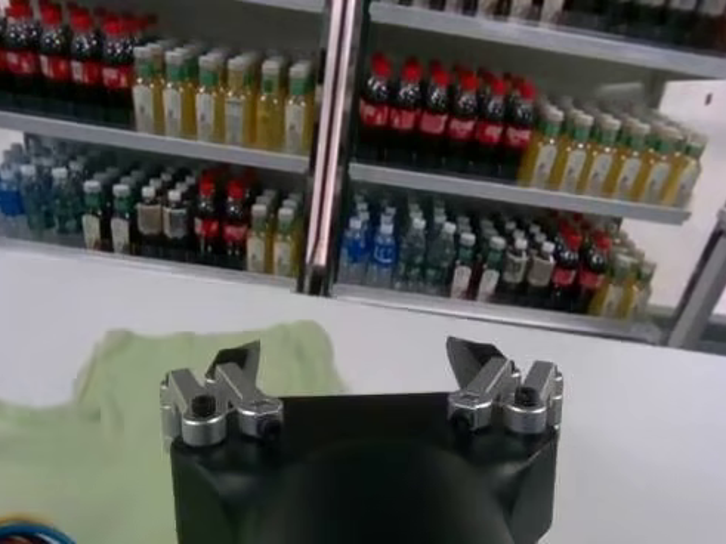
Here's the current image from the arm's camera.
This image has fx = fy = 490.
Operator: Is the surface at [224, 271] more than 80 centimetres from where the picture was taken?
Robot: yes
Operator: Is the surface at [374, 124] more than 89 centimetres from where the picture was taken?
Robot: yes
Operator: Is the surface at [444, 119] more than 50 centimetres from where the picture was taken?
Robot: yes
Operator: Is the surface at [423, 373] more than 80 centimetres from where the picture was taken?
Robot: no
